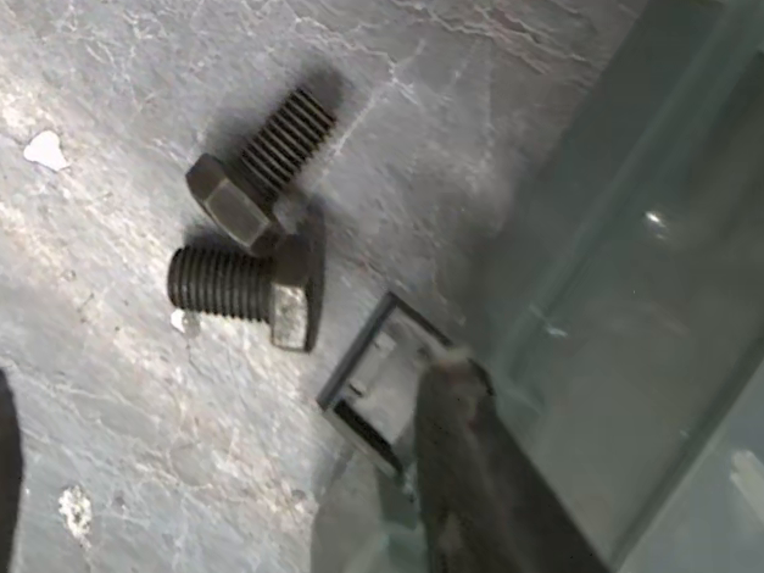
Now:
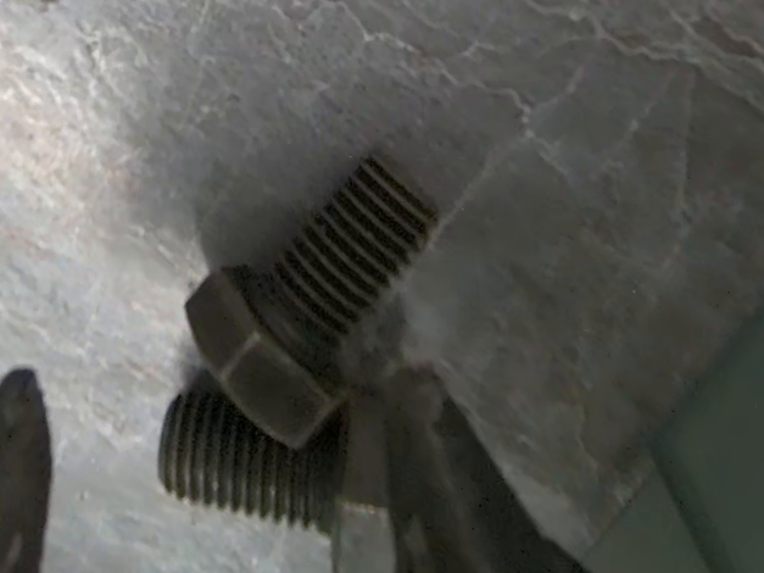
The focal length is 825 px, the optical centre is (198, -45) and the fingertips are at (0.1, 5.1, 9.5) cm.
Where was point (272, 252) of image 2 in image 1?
[240, 156]
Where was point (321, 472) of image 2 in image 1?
[263, 274]
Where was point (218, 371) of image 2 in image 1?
[203, 207]
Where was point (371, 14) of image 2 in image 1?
[299, 5]
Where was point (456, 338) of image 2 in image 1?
[355, 213]
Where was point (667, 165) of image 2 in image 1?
[478, 99]
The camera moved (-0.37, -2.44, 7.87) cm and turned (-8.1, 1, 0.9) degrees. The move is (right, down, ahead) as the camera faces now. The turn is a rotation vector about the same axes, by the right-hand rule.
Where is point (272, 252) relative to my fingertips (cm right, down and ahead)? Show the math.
Same point in image 1: (240, 156)
Lens distortion: small
Without the rotation = (240, 156) rotated by (8.1, -1, -0.9) degrees = (227, 35)
Shift in y = 35 - 252 = -217 px
Pixels from centre = 35 - (-45) = 80 px
Depth = (focal length * move down - pixels from centre * move ahead) / shift = (825 * (-2.44) - 80 * 7.87) / (-217) = (-2013 - 629.6) / (-217) = -2642.6 / (-217) = 12.2 cm
Right of the camera ≈ 1.1 cm
Down from the camera ≈ 4.1 cm
Offset = (right, down, depth) - fingertips = (1.1, 4.1, 12.2) - (0.1, 5.1, 9.5) = (1.0, -1.0, 2.7) cm
Is that point where the fingertips would close? no
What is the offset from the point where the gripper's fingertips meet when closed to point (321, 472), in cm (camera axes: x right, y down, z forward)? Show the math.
Same point in image 1: (263, 274)
Lens distortion: small
Without the rotation = (263, 274) rotated by (8.1, -1, -0.9) degrees = (250, 145)
Shift in y = 145 - 472 = -327 px
Pixels from centre = 145 - (-45) = 190 px
Depth = (focal length * move down - pixels from centre * move ahead) / shift = (825 * (-2.44) - 190 * 7.87) / (-327) = (-2013 - 1495.3) / (-327) = -3508.3 / (-327) = 10.7 cm
Right of the camera ≈ 1.6 cm
Down from the camera ≈ 6.3 cm
Offset = (right, down, depth) - fingertips = (1.6, 6.3, 10.7) - (0.1, 5.1, 9.5) = (1.5, 1.2, 1.2) cm
Is that point where the fingertips would close? maybe
